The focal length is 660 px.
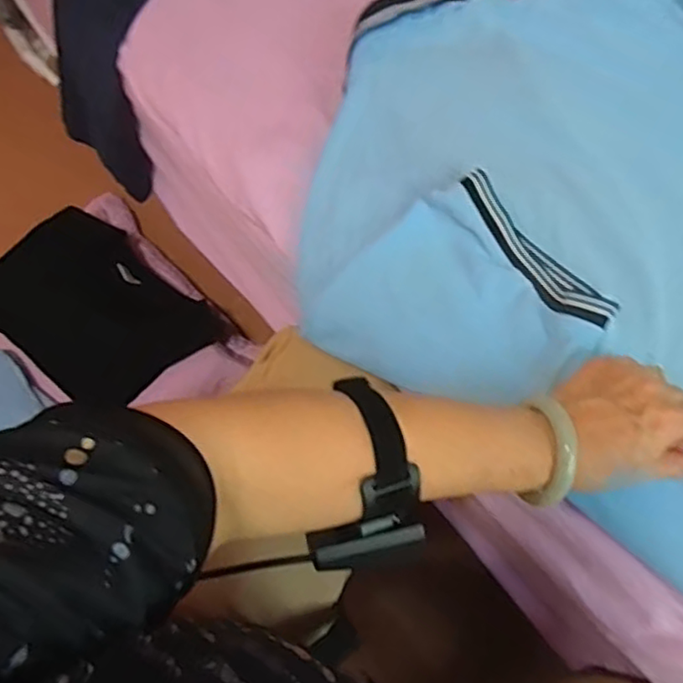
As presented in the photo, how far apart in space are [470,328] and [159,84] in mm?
344

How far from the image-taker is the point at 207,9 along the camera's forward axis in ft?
1.897

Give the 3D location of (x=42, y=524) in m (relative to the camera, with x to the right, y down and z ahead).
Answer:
(-0.100, 0.061, 0.220)

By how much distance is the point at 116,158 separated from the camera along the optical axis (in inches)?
26.86

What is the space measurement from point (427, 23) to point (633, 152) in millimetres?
195

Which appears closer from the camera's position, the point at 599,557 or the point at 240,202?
the point at 599,557

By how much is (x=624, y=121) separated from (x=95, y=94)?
470mm

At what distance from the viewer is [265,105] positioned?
21.71 inches

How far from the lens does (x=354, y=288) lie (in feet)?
1.600

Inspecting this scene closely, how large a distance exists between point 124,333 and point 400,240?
21.07 inches

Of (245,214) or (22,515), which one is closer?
(22,515)

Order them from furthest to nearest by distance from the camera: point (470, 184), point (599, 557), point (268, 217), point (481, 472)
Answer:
point (268, 217) > point (470, 184) > point (599, 557) > point (481, 472)

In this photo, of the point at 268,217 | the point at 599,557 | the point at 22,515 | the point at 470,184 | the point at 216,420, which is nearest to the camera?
the point at 22,515

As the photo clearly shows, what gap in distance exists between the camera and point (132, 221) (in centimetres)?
105.1

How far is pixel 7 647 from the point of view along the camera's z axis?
0.181 m

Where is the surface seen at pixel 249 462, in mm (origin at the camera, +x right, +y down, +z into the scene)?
(-44, 58, 316)

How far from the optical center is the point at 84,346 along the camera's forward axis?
0.894 meters

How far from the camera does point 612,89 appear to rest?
21.32 inches

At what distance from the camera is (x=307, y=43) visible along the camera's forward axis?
1.851 feet

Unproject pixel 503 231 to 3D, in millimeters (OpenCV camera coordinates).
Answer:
(116, -78, 480)

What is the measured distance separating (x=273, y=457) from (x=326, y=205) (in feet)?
0.800

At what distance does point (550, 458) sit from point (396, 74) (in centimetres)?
32.0

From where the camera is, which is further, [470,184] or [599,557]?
[470,184]
